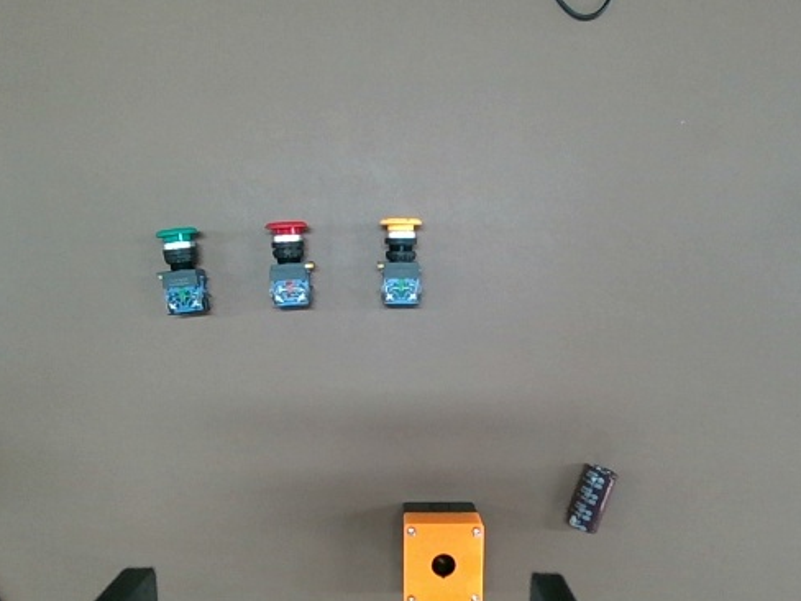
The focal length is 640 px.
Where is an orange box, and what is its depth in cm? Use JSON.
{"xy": [443, 534], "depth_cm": 57.4}
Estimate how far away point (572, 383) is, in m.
0.62
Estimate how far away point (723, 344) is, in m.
0.62
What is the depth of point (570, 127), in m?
0.59
